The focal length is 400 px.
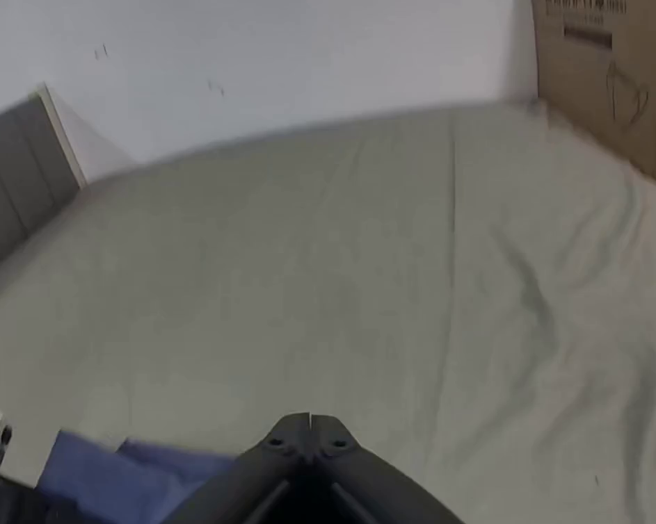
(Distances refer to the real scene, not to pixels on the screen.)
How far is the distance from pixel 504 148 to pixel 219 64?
0.784m

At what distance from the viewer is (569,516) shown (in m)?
0.210

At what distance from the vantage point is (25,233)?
905 millimetres

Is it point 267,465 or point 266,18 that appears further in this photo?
point 266,18

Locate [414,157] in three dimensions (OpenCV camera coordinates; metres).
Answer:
(0.170, -0.202, 0.740)

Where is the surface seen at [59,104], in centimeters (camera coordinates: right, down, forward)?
(-88.8, -52.5, 104.8)

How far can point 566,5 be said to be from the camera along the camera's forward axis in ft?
2.203

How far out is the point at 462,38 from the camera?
92.7cm

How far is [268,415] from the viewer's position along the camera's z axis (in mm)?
338

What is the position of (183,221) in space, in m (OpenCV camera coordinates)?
(-0.272, -0.076, 0.710)

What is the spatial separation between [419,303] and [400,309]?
2.2cm

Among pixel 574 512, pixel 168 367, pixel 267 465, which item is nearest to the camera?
pixel 267 465

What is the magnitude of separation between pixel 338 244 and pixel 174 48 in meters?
0.850

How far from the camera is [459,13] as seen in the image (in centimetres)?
88.7

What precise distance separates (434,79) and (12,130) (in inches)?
48.35

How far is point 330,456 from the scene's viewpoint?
8.4 centimetres

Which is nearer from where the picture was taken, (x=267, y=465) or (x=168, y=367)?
(x=267, y=465)

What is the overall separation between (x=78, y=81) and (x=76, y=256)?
70.2 cm

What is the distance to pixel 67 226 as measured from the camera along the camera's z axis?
2.862 ft

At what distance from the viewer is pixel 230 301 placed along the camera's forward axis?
483 mm

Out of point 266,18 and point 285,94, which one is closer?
point 266,18

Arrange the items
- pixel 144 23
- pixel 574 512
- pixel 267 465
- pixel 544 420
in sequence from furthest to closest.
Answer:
pixel 144 23 → pixel 544 420 → pixel 574 512 → pixel 267 465

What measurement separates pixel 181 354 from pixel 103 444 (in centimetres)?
13.6
